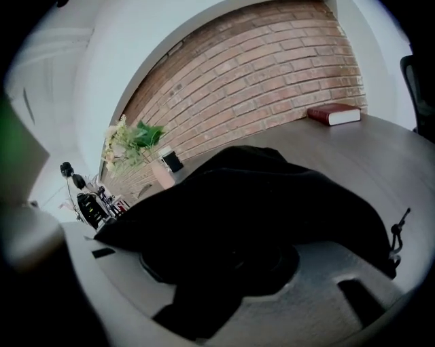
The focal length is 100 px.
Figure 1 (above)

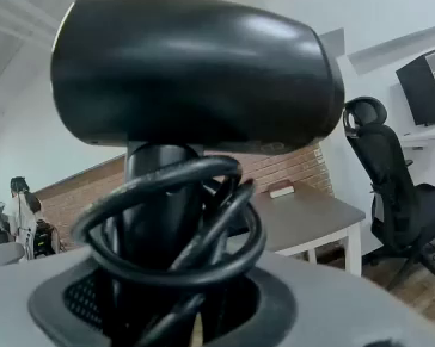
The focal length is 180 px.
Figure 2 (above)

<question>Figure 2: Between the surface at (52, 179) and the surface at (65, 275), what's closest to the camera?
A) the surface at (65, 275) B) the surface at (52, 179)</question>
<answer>A</answer>
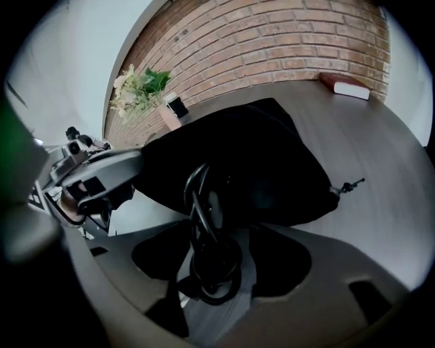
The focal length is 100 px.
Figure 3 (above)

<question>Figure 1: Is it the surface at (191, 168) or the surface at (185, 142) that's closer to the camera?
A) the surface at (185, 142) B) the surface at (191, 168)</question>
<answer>B</answer>
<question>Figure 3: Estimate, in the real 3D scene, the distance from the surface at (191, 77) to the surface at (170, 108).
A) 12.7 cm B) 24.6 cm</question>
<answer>B</answer>
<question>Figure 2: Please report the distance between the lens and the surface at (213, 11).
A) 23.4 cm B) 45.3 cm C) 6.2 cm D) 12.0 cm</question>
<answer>C</answer>
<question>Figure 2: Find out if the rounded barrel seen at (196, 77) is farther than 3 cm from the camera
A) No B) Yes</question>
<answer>B</answer>
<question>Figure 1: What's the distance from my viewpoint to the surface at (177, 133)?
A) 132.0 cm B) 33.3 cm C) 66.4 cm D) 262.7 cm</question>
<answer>C</answer>
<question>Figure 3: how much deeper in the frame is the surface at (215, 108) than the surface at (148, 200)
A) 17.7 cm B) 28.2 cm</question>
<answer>A</answer>
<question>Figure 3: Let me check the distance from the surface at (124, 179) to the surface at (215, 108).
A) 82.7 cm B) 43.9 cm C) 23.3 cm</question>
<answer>B</answer>
